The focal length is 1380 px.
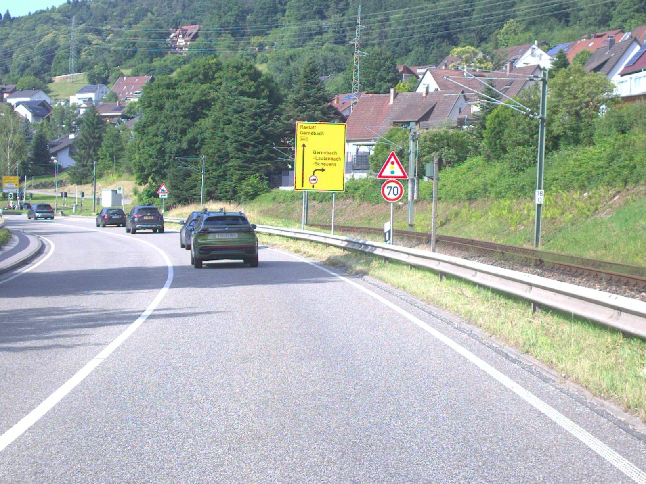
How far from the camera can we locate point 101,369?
41.5 ft

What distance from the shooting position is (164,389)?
11.3 meters

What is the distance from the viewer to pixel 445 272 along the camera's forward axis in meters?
24.9

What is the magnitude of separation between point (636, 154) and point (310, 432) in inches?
2321

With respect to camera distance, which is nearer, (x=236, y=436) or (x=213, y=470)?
(x=213, y=470)

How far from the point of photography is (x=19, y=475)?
25.1 ft

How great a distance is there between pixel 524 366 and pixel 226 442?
15.6ft

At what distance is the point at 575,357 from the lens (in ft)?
41.3

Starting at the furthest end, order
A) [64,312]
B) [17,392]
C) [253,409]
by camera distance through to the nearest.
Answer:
1. [64,312]
2. [17,392]
3. [253,409]

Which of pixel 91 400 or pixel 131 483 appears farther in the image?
pixel 91 400

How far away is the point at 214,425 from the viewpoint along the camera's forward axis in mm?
9441

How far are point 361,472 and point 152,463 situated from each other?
126 cm

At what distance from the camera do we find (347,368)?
1267cm

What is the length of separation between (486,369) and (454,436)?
3640 mm

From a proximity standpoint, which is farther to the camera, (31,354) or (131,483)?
(31,354)

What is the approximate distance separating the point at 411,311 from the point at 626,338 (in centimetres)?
696

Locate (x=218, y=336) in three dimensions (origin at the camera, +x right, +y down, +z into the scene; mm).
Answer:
(-1203, 1075, 15895)

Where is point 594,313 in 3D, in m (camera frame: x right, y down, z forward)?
(2.91, 0.76, 14.84)

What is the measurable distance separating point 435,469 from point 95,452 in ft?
6.86

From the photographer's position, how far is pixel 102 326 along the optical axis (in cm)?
1722

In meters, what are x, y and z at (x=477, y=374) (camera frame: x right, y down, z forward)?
(1.36, 1.17, 12.21)

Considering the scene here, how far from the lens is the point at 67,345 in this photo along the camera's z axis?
49.4ft

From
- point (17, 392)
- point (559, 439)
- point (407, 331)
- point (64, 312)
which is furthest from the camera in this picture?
point (64, 312)
